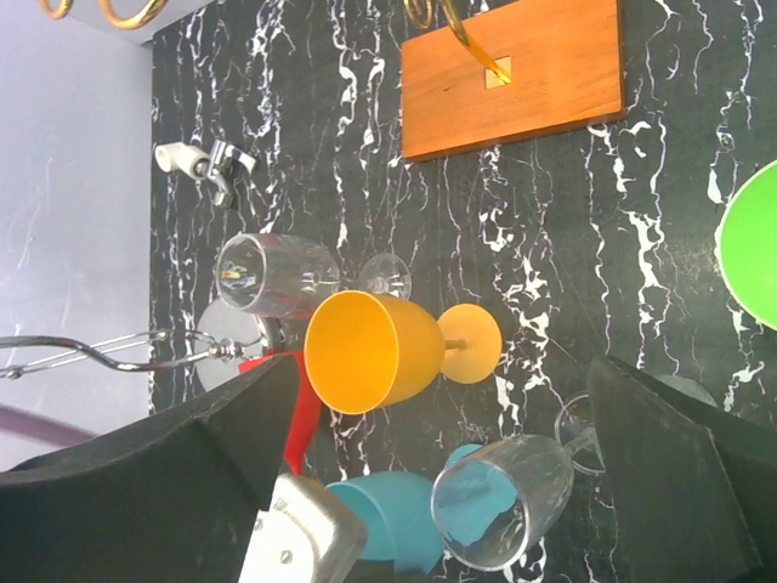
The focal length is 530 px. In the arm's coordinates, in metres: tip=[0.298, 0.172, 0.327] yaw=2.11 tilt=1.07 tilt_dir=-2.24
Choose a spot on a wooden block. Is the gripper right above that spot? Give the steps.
Wooden block: pixel (556, 35)
Going straight down, the gripper lands at: (650, 348)
Offset right in the image: about -0.059 m
Offset up in the image: about 0.262 m
Image right, in the arm's axes = (cos(yaw), sin(yaw)) = (cos(2.11), sin(2.11)) = (-0.513, 0.858)
Image up, in the arm's axes = (-sin(yaw), cos(yaw)) = (-0.858, -0.513)
Move = offset right * image right + offset up * image up = -0.059 * (-0.513, 0.858) + 0.262 * (-0.858, -0.513) = (-0.195, -0.185) m
Goal = tip + move = (0.298, 0.172) + (-0.195, -0.185) = (0.103, -0.013) m
Distance to move = sqrt((-0.195)^2 + (-0.185)^2) = 0.269 m
Lined up (within 0.02 m)? 0.269 >= 0.02, so no
